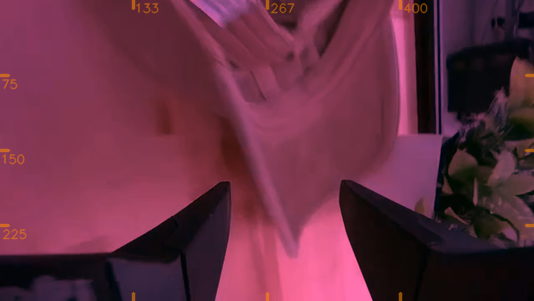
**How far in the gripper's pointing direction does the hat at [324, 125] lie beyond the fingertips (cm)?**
about 11.9 centimeters

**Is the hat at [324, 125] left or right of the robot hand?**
right

